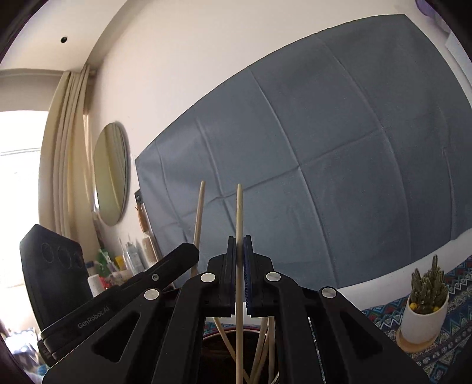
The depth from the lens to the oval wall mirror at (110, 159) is 78.8 cm.
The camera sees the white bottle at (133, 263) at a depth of 69.5 cm.
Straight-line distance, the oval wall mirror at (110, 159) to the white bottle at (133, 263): 54.6 cm.
